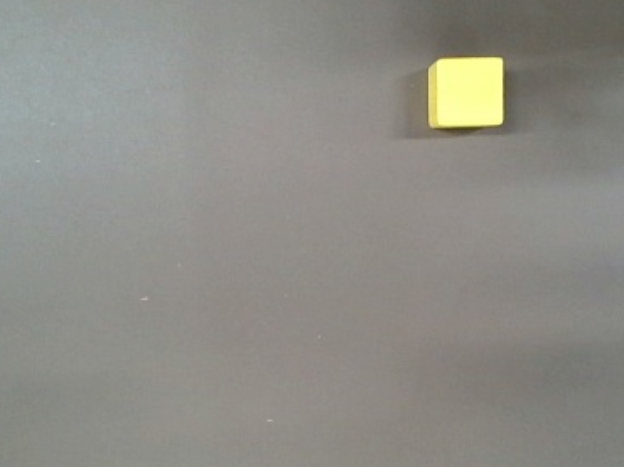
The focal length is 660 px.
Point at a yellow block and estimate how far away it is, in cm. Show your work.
Location: (464, 85)
Opposite edges: (429, 92), (503, 92)
Apparent size = 503 - 429 = 74 px
Physical size ~ 5.5 cm
Distance from the camera = focal length * physical size / apparent size = 660 * 5.5 / 74 = 49.1 cm
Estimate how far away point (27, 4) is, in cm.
52.4
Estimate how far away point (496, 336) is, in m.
0.565
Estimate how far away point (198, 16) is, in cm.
52.6
